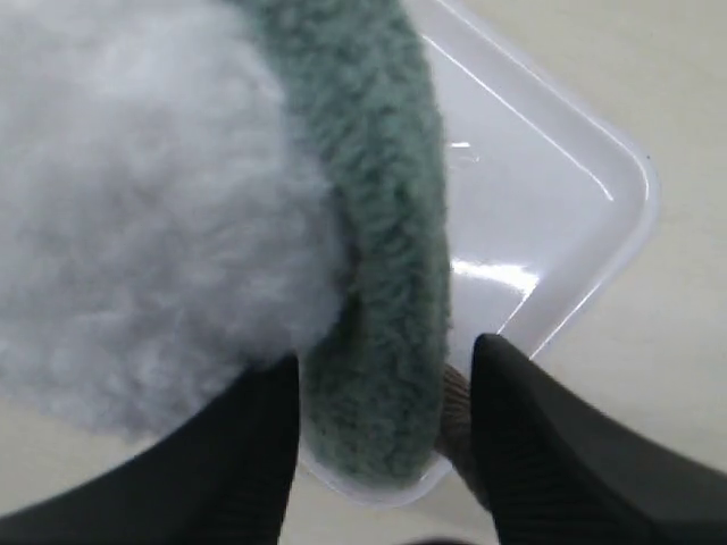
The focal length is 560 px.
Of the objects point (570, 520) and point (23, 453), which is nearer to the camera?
point (570, 520)

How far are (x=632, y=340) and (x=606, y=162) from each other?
0.077 m

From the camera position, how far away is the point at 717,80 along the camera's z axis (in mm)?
244

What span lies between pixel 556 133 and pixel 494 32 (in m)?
0.053

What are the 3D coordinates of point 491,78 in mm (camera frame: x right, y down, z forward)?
(57, -76, 248)

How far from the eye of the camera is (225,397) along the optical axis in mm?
91

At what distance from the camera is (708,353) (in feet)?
0.788

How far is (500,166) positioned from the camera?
0.809 feet

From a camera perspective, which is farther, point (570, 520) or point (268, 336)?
point (268, 336)

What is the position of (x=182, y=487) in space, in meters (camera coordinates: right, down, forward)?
(-0.020, 0.027, 0.064)

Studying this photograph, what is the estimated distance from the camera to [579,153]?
0.245 meters

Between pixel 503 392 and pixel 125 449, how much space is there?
21.7cm

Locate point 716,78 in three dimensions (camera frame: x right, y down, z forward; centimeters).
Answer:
(15.3, -7.4, 24.4)

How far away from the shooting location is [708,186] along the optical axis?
0.243m

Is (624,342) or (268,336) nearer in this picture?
(268,336)

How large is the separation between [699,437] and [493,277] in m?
0.109

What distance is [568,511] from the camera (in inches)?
2.63

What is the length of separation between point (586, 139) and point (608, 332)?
0.084 m

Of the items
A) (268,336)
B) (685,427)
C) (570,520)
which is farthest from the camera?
(685,427)

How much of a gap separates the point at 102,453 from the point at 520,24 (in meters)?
0.268

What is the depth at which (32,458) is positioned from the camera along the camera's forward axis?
25.7 centimetres

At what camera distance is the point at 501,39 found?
251mm

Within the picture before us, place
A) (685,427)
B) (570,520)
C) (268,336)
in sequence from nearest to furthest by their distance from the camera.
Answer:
1. (570,520)
2. (268,336)
3. (685,427)
